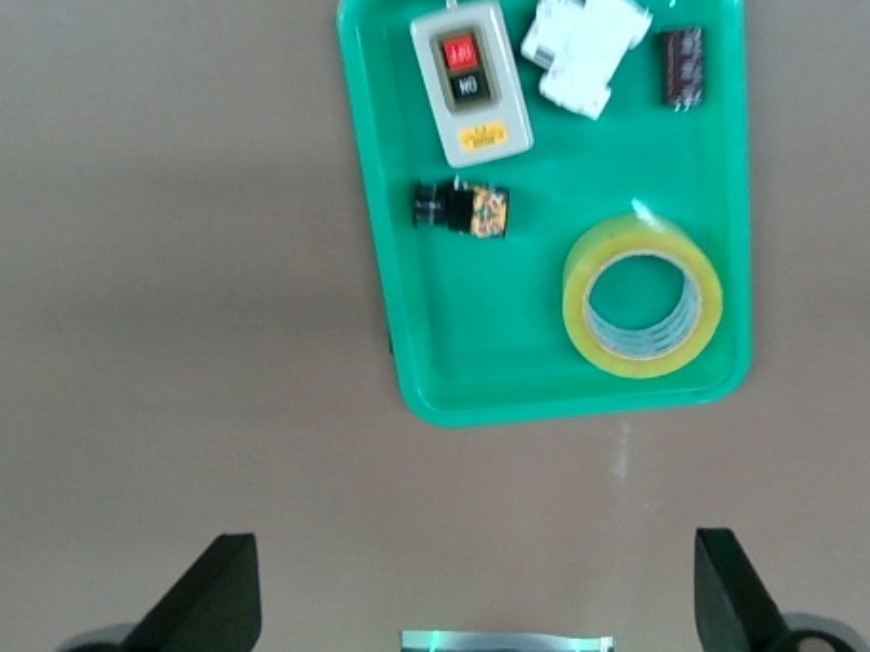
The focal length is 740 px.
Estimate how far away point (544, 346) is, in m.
0.578
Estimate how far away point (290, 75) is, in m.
0.517
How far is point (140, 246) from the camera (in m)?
0.557
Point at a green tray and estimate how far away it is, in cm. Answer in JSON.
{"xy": [485, 353], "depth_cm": 58.0}
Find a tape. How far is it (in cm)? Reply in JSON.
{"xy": [649, 351], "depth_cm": 53.8}
